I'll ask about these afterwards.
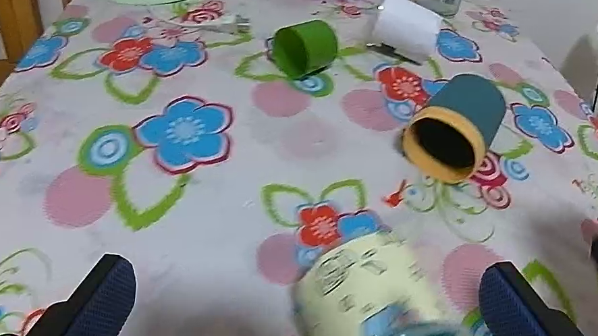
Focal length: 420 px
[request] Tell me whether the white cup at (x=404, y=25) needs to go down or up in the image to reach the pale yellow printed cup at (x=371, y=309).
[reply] down
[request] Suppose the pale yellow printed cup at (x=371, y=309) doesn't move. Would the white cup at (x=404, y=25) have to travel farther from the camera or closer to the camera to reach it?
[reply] closer
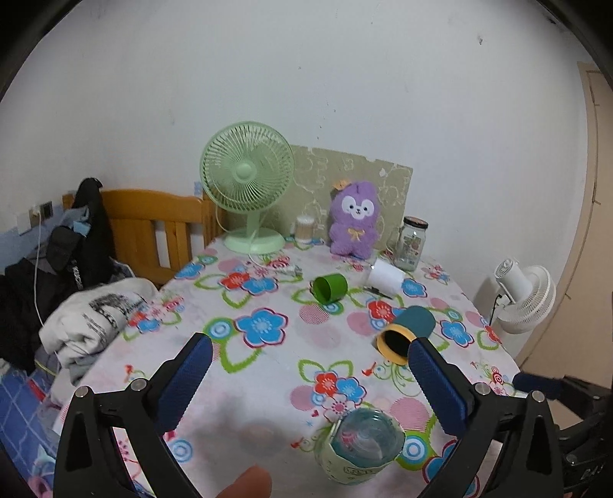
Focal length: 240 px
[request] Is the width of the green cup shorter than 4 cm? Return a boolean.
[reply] false
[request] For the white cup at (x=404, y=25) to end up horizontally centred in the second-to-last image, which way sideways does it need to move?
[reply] left
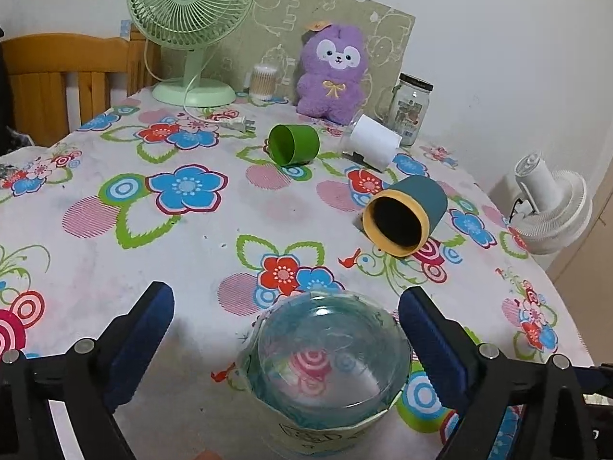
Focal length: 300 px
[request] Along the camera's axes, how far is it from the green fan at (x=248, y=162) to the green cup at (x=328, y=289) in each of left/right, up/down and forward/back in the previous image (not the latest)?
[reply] 16.8 cm right, 26.8 cm down, 0.4 cm forward
